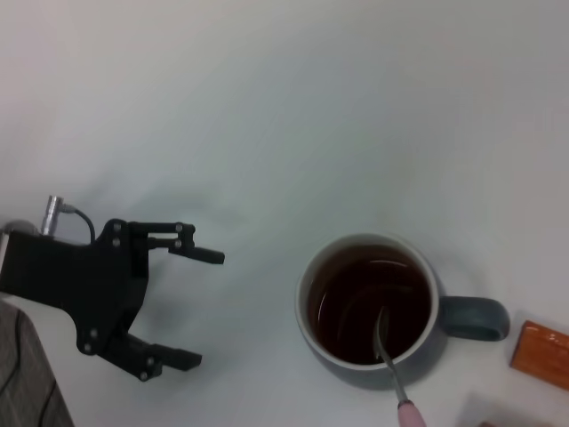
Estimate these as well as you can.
- what is the distance from camera to the spot at pixel [375, 14] minus the distance to the cup at [311, 332]
Report lengths in cm. A rough figure will do. Reply in plain English.
- 16 cm behind.
- what is the distance from camera to the spot at pixel [52, 346] minus the distance to the spoon at [386, 350]
Report lengths in cm. A rough figure will do. Reply in plain English.
- 9 cm behind.
- what is the distance from camera to the spot at pixel [207, 145] minus the distance to the spot at pixel [369, 302]
Report lengths in cm. A rough figure will do. Reply in plain English.
- 10 cm behind.
- what is the distance from camera to the spot at pixel [106, 391] minus the distance to the spot at pixel [99, 341]
Report lengths in cm. A rough figure will do. Reply in plain English.
- 7 cm behind.
